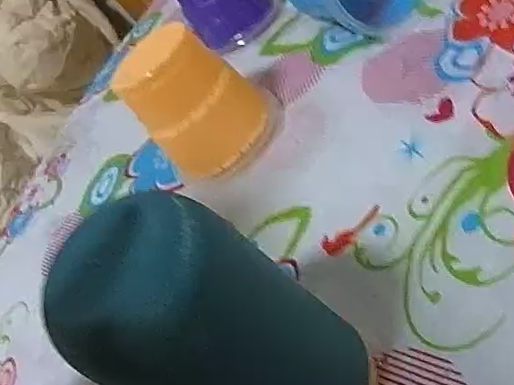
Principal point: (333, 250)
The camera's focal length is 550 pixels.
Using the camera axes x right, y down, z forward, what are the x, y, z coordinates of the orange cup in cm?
[-7.2, -8.4, 27.6]
